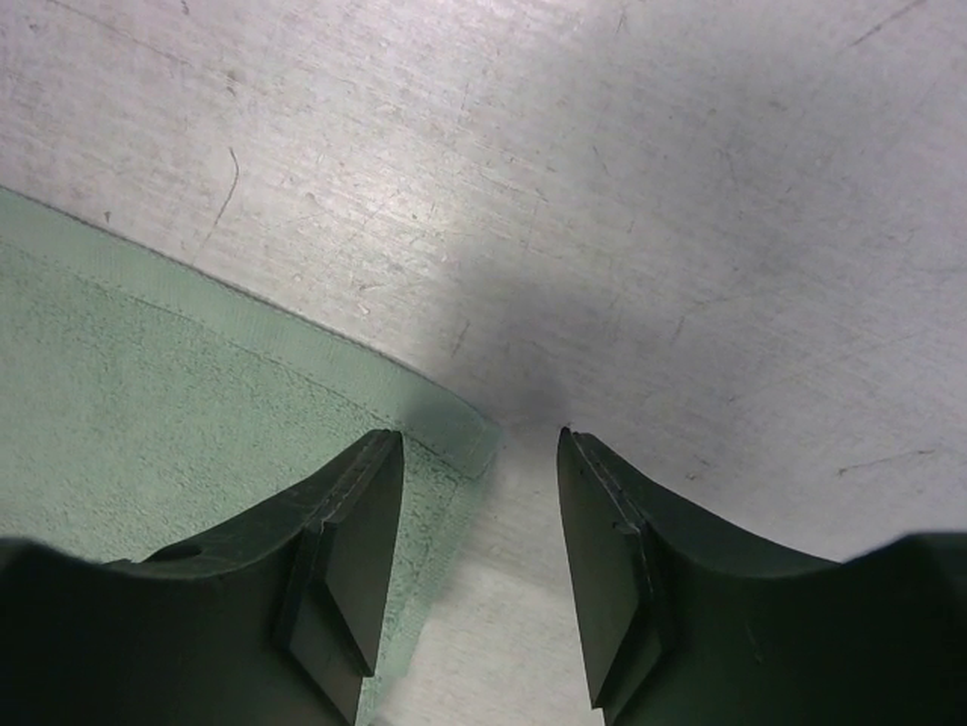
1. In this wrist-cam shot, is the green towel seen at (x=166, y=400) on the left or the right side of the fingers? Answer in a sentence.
Relative to the end effector, the green towel seen at (x=166, y=400) falls on the left.
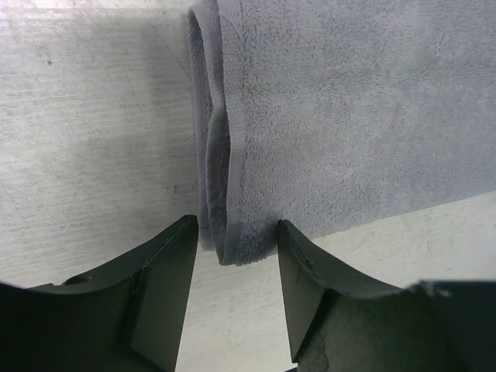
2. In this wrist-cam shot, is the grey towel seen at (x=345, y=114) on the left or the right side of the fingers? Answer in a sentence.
Relative to the end effector, the grey towel seen at (x=345, y=114) falls on the right.
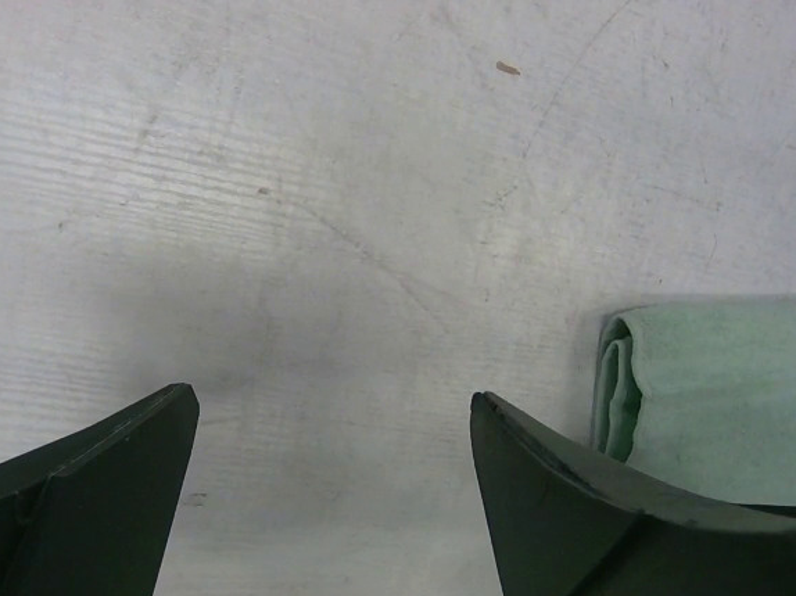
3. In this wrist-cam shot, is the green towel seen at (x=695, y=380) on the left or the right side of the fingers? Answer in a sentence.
Relative to the end effector, the green towel seen at (x=695, y=380) falls on the right.
